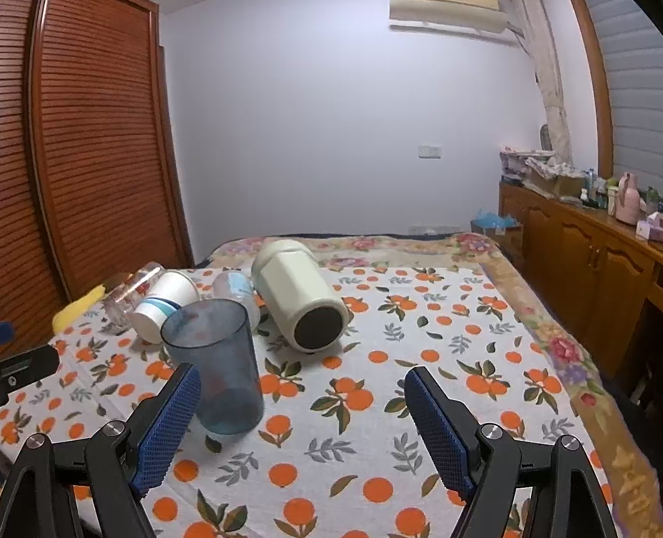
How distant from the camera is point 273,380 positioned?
10.98 inches

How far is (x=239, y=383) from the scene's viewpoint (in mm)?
202

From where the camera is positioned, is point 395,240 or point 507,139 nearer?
point 395,240

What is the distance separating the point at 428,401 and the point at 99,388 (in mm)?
336

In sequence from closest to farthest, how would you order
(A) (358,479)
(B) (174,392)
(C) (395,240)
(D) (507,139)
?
(B) (174,392) → (A) (358,479) → (C) (395,240) → (D) (507,139)

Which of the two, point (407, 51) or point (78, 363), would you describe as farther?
point (407, 51)

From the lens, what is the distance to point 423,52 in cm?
174.0

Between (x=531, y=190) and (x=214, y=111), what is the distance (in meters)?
2.349

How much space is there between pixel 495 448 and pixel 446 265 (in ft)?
3.969

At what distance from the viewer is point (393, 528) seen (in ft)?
0.455

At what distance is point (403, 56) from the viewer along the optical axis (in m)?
1.773

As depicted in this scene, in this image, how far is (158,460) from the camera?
2.51 inches

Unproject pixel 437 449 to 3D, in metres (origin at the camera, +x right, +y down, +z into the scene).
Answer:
(0.035, 0.056, 0.080)

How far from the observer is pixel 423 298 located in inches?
16.39

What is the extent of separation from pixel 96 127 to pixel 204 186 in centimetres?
155.2

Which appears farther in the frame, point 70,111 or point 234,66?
point 234,66

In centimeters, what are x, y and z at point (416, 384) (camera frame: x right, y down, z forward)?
(3.2, 4.2, 10.5)

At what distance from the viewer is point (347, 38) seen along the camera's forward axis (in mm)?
1751

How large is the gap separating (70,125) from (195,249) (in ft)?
6.397

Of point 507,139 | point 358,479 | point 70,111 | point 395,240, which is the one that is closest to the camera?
point 358,479

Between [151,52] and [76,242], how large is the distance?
39.03 inches

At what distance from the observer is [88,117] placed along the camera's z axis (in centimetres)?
70.0

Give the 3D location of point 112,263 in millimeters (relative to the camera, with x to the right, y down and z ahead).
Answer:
(-783, -30, 889)
